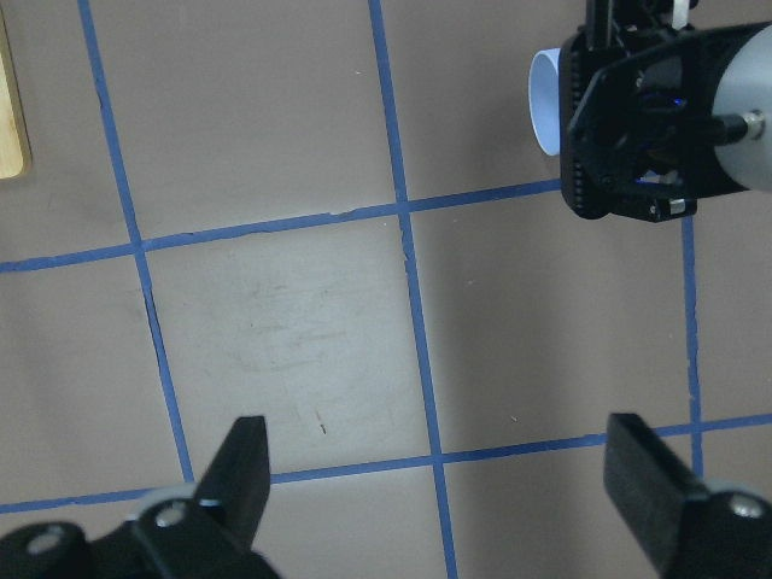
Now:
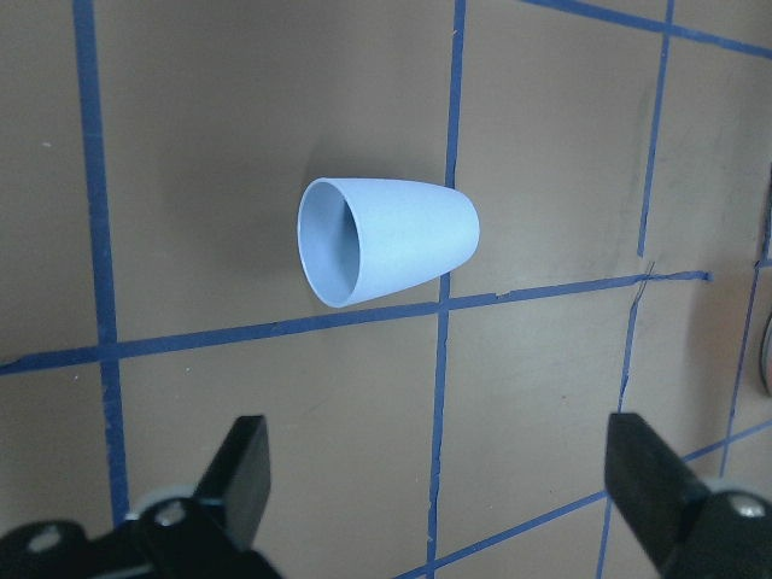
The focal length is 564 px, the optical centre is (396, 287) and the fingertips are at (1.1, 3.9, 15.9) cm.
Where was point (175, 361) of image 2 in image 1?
[446, 214]
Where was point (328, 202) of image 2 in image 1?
[549, 77]
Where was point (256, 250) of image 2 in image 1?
[499, 127]
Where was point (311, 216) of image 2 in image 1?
[541, 93]
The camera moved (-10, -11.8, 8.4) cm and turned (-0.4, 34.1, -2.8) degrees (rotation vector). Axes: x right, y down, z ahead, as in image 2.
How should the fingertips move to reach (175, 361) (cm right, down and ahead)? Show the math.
Match in image 1: (446, 214)
Lens distortion: small
Corrected for the turn = (446, 214) rotated by (0.4, -34.1, 2.8) degrees = (87, 193)
Disparity in y = 193 - 361 = -168 px
Pixels from centre = 193 - 287 = -94 px
Depth = (focal length × move down - pixels from centre × move ahead) / disparity = (564 × (-11.8) - (-94) × 8.4) / (-168) = (-6655.2 - (-789.6)) / (-168) = -5865.6 / (-168) = 34.9 cm
Right of the camera = (x - centre x) × depth / focal length = (175 - 396) × 34.9 / 564 = -13.7 cm
Down from the camera = (y - centre y) × depth / focal length = (361 - 287) × 34.9 / 564 = 4.6 cm
From the fingertips = (right, down, depth) - fingertips = (-13.7, 4.6, 34.9) - (1.1, 3.9, 15.9) = (-14.8, 0.7, 19.0) cm
Between the fingers? no
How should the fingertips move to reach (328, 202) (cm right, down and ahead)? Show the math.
Match in image 1: (549, 77)
Lens distortion: small
Corrected for the turn = (549, 77) rotated by (0.4, -34.1, 2.8) degrees = (214, 69)
Disparity in y = 69 - 202 = -133 px
Pixels from centre = 69 - 287 = -218 px
Depth = (focal length × move down - pixels from centre × move ahead) / disparity = (564 × (-11.8) - (-218) × 8.4) / (-133) = (-6655.2 - (-1831.2)) / (-133) = -4824 / (-133) = 36.3 cm
Right of the camera = (x - centre x) × depth / focal length = (328 - 396) × 36.3 / 564 = -4.4 cm
Down from the camera = (y - centre y) × depth / focal length = (202 - 287) × 36.3 / 564 = -5.5 cm
From the fingertips = (right, down, depth) - fingertips = (-4.4, -5.5, 36.3) - (1.1, 3.9, 15.9) = (-5.5, -9.4, 20.4) cm
Between the fingers? no
